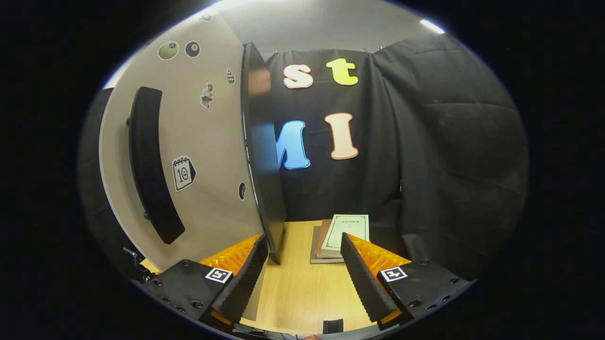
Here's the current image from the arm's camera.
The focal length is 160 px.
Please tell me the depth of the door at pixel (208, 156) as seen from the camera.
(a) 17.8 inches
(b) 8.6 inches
b
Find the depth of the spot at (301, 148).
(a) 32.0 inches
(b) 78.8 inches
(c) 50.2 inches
a
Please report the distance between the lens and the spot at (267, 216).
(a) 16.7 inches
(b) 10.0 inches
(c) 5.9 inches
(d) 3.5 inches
a
